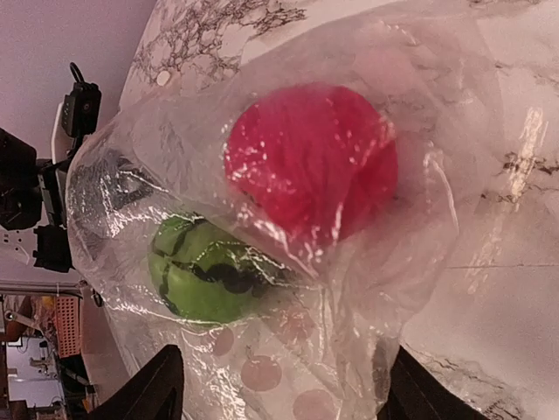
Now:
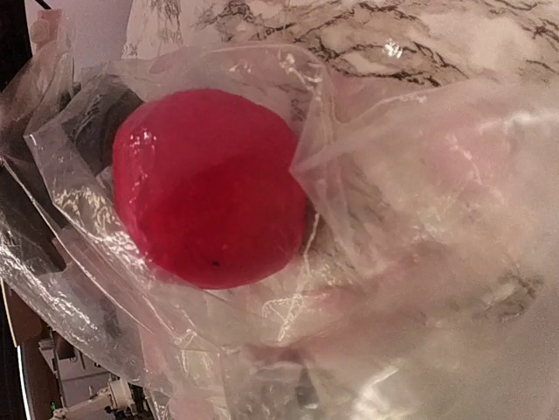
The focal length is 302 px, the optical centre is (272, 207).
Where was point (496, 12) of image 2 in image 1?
[354, 79]
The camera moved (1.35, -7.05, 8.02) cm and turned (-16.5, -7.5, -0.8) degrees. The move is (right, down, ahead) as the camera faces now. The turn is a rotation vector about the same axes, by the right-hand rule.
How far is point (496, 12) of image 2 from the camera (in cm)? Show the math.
Same point in image 1: (354, 79)
Lens distortion: too large to triangulate
Depth ~ 5.2 cm
